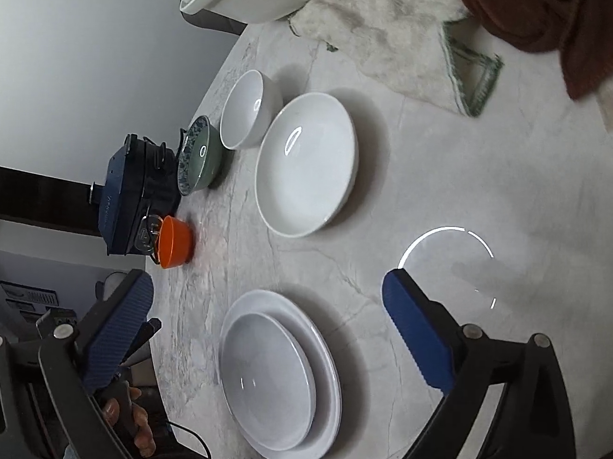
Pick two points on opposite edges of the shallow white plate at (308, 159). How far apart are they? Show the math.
Physical size ≈ 14.7 cm
Opposite edges: (289, 237), (325, 93)
Size in the image = sqrt((325 - 289)^2 + (237 - 93)^2) = 148 px
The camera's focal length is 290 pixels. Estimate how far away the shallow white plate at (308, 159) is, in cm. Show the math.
Distance = focal length * physical size / size in the image = 290 * 14.7 / 148 = 28.8 cm
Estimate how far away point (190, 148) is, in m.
0.558
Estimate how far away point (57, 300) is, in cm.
235.7
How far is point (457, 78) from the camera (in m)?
0.155
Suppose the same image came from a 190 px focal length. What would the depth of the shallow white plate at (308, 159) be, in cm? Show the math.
Distance = focal length * physical size / size in the image = 190 * 14.7 / 148 = 18.9 cm
